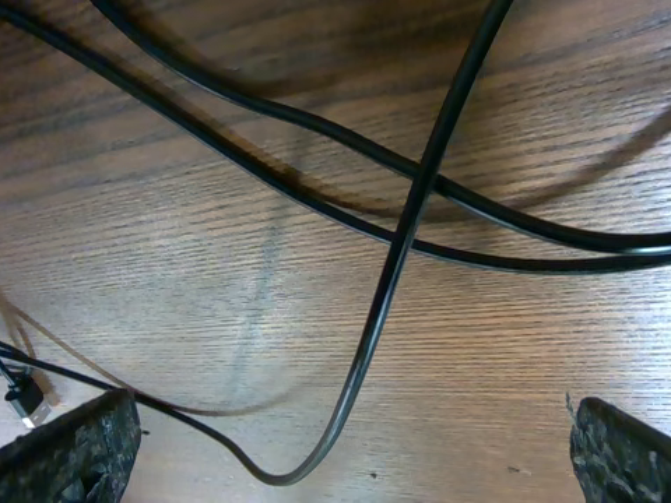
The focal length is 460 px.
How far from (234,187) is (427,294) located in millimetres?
64

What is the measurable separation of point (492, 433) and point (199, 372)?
0.396 feet

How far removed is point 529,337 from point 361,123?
0.079 meters

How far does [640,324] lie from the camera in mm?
117

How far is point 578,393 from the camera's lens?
0.138 meters

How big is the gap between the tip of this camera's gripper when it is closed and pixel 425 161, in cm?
5.9

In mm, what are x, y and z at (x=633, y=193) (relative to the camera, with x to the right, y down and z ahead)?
(67, -13, 98)

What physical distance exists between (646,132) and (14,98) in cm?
16.5

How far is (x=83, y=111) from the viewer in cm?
13.1

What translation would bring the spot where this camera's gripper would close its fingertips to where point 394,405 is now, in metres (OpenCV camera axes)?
(0.018, 0.024, 0.075)

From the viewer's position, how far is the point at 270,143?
0.119 m

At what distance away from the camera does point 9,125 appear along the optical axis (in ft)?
0.470

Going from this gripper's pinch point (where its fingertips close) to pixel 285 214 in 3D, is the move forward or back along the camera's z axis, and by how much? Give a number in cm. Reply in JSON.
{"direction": "forward", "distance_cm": 3.7}

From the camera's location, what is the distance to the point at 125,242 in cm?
16.0

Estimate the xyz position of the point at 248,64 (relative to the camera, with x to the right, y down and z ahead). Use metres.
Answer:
(-0.020, -0.044, 0.108)

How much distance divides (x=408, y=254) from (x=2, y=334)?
0.212 m

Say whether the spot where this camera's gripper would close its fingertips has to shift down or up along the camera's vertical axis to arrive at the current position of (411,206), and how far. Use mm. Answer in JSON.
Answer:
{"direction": "up", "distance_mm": 46}

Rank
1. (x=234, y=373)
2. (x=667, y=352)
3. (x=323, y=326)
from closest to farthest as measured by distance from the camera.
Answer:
(x=667, y=352) < (x=323, y=326) < (x=234, y=373)

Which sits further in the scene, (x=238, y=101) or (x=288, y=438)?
(x=288, y=438)

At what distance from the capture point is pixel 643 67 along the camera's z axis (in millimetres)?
83

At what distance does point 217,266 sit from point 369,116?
76 millimetres

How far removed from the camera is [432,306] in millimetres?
135

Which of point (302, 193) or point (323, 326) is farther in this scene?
point (323, 326)

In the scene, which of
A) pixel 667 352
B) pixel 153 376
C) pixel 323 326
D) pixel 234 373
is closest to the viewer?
pixel 667 352

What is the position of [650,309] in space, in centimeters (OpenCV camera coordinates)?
(8.2, 1.5, 11.3)

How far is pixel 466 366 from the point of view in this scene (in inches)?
5.75

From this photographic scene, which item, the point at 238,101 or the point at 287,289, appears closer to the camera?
the point at 238,101
